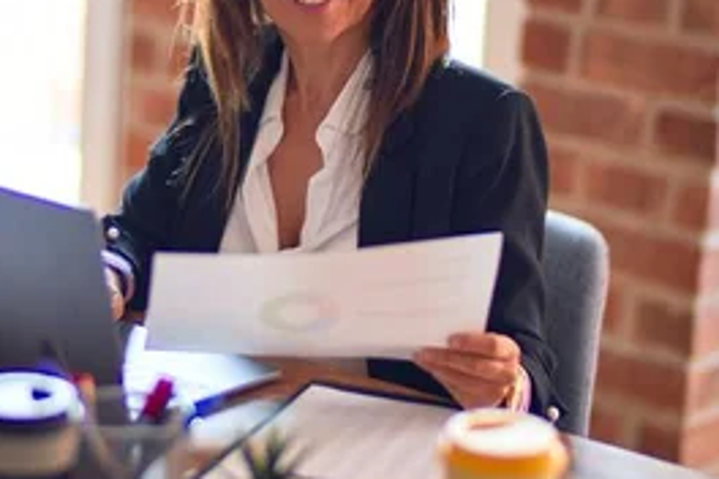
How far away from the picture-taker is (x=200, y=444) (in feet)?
6.16

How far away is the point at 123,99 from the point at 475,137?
152 cm

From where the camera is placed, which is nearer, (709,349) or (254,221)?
(254,221)

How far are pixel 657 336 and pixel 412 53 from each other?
2.81ft

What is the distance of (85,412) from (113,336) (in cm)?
23

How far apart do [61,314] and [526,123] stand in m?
0.62

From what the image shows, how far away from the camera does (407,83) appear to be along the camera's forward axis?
2298mm

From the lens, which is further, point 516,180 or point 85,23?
point 85,23

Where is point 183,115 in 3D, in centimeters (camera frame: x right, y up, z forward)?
(-20, 14, 247)

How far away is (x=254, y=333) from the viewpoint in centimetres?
195

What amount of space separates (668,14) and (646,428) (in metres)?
0.58

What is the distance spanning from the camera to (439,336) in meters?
1.96

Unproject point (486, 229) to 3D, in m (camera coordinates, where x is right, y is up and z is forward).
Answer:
(0.13, 0.01, 2.21)

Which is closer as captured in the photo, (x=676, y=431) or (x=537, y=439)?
(x=537, y=439)

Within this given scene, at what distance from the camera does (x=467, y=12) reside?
11.0 feet

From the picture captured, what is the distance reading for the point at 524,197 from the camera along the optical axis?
7.32ft

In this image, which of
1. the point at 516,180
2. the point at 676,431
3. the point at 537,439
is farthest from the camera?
the point at 676,431

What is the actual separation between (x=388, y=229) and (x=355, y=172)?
0.28ft

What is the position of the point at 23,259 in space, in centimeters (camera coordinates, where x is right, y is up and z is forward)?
(-29, -2, 186)

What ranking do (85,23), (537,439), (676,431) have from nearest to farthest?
(537,439) → (676,431) → (85,23)

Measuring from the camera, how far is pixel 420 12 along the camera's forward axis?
7.58ft

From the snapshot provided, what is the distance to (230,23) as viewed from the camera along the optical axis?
2.47 m

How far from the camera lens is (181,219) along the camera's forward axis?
240 centimetres
